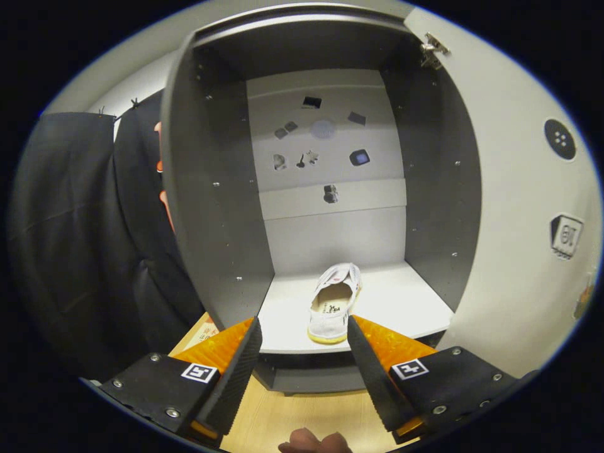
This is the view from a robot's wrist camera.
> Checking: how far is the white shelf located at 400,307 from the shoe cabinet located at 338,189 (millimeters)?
300 mm.
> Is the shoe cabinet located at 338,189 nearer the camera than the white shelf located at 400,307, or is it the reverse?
The white shelf.
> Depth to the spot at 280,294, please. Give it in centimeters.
39.3 cm.
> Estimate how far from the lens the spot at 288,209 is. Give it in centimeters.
45.3 cm.
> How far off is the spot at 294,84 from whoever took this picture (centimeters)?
38.7 cm.
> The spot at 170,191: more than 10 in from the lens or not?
No.
